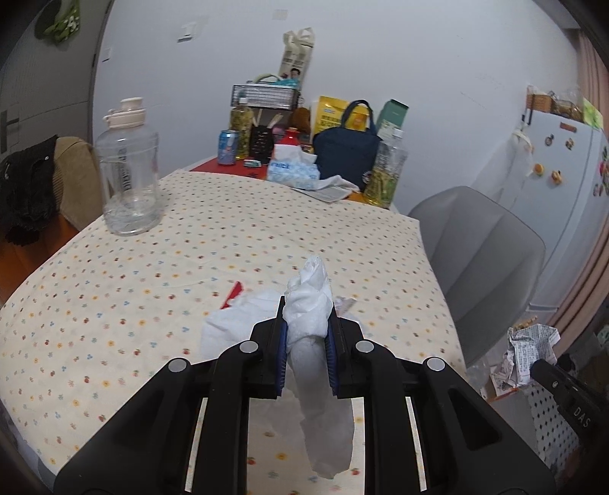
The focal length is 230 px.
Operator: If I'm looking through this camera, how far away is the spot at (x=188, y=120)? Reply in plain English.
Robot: Somewhere near 0.942 m.
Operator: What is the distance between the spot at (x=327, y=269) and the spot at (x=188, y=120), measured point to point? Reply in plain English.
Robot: It comes to 1.062 m.
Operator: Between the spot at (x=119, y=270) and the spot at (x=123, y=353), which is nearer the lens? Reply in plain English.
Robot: the spot at (x=123, y=353)
